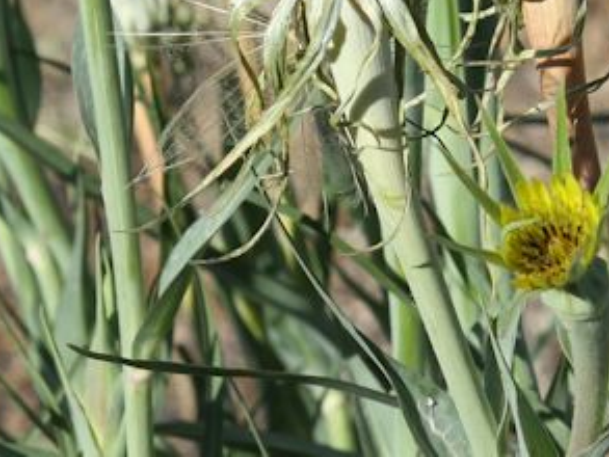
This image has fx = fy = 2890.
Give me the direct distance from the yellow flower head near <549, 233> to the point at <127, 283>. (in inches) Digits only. 4.3
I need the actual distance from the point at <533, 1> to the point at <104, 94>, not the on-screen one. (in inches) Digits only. 3.1
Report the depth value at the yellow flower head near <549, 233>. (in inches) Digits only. 18.1
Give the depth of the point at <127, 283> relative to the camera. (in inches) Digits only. 21.2
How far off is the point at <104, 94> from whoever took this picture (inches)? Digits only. 20.1
